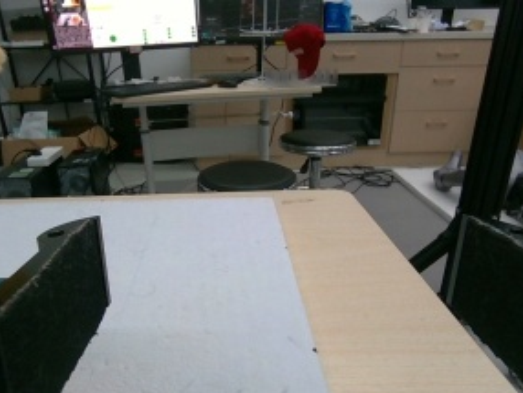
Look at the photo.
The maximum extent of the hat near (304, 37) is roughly 18 centimetres.
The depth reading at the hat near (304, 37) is 150 centimetres.
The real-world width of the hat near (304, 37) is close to 12 centimetres.
